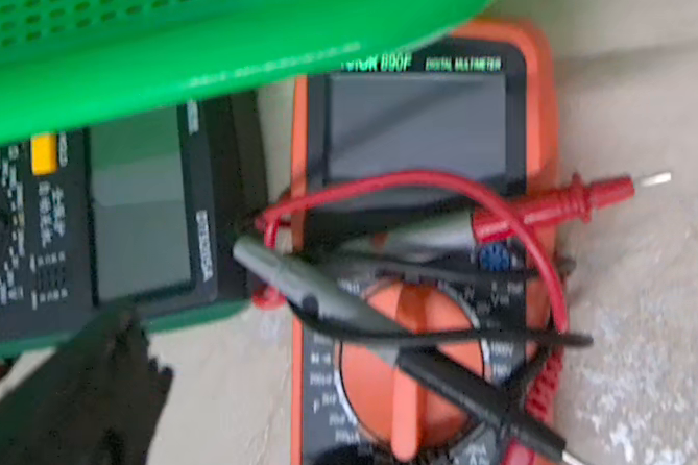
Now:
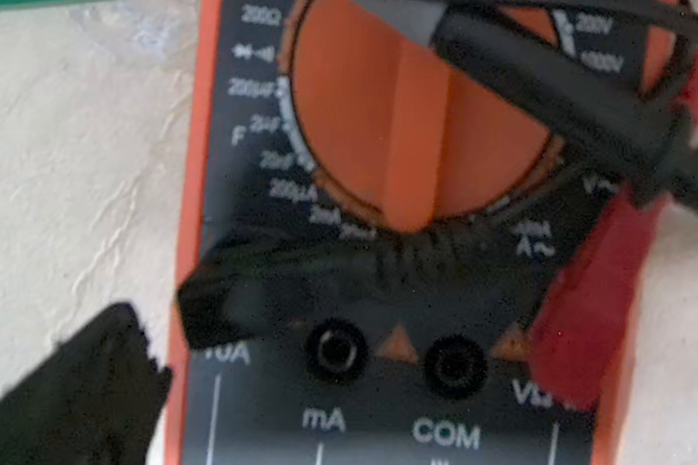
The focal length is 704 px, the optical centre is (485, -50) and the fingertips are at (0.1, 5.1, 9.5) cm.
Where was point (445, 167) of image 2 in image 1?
[422, 422]
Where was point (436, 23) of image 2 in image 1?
[395, 359]
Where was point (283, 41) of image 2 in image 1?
[334, 354]
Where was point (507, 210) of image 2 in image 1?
[461, 441]
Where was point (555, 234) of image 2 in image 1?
[489, 452]
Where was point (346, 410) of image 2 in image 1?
out of view
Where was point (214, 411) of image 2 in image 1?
out of view
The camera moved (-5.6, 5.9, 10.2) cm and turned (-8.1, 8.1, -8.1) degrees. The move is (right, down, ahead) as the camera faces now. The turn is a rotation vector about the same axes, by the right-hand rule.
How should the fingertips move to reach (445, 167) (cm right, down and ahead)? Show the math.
Match in image 1: (422, 422)
Lens distortion: small
With the camera's turn undone = (422, 422) rotated by (8.1, -8.1, 8.1) degrees = (272, 281)
Disparity in x = 272 - 445 = -173 px
Pixels from centre = 272 - 485 = -213 px
Depth = (focal length * move right - pixels from centre * move ahead) / disparity = (704 * (-5.6) - (-213) * 10.2) / (-173) = (-3942.4 - (-2172.6)) / (-173) = -1769.8 / (-173) = 10.2 cm
Right of the camera ~ -0.6 cm
Down from the camera ~ 2.9 cm
Offset = (right, down, depth) - fingertips = (-0.6, 2.9, 10.2) - (0.1, 5.1, 9.5) = (-0.7, -2.2, 0.7) cm
Between the fingers? no
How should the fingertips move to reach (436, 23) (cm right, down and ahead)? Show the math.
Match in image 1: (395, 359)
Lens distortion: small, but non-square pixels can throw off triangulation
Depth by eye ~ 9.1 cm
Right of the camera = (x - centre x) * depth / focal length = (436 - 485) * 9.1 / 704 = -0.6 cm
Down from the camera = (y - centre y) * depth / focal length = (23 - (-50)) * 9.1 / 704 = 0.9 cm
Offset = (right, down, depth) - fingertips = (-0.6, 0.9, 9.1) - (0.1, 5.1, 9.5) = (-0.7, -4.2, -0.4) cm
Between the fingers? no
